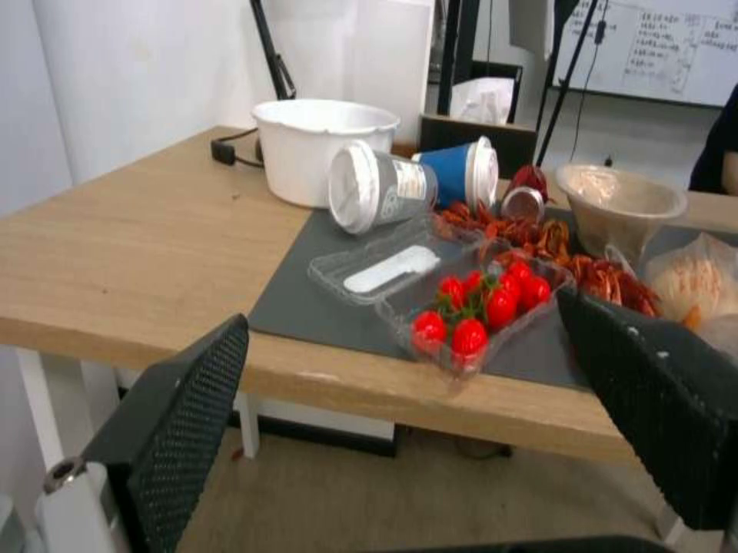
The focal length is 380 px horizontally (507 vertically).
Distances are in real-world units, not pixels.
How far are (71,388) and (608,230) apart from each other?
666mm

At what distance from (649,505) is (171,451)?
146.8cm

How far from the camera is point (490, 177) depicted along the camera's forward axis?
1.755ft

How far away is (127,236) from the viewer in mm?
420

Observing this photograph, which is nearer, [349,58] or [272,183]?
[272,183]

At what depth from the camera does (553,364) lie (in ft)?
1.02

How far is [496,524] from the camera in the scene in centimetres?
104.5

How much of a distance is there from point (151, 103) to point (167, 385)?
991 mm

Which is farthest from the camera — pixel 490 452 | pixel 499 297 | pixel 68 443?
pixel 490 452

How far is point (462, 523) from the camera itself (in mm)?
1038

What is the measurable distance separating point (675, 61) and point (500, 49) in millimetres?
1055

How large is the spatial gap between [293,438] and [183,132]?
73.8 centimetres

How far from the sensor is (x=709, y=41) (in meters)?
2.27

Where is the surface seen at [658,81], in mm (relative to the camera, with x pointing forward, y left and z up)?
(2360, -1808, 974)

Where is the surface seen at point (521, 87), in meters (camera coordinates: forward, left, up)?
(2.538, -1.011, 1.010)

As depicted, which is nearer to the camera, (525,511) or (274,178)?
(274,178)

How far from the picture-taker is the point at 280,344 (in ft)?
0.98

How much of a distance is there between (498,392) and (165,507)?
0.25 meters

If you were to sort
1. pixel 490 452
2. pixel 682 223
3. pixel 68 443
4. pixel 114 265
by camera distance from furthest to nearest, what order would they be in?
pixel 490 452 > pixel 682 223 > pixel 68 443 > pixel 114 265

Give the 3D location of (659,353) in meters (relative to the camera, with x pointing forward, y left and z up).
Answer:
(0.080, -0.062, -0.011)

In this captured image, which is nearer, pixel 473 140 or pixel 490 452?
pixel 473 140

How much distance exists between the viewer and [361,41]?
0.75m

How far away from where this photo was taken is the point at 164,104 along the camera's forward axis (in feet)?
2.88
